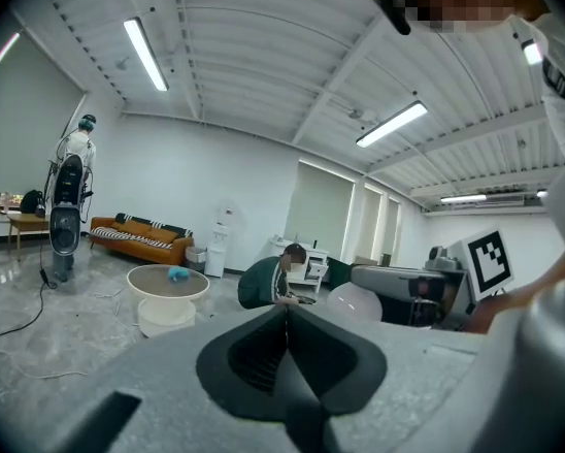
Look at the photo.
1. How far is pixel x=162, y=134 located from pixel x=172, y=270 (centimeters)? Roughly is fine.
roughly 306 cm
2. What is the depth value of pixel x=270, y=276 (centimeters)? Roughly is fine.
roughly 141 cm
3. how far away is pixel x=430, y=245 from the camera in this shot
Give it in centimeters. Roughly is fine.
roughly 438 cm
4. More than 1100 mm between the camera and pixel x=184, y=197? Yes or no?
yes
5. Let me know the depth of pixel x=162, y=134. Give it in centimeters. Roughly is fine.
roughly 247 cm
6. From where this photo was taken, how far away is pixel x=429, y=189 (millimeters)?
roughly 3167 mm
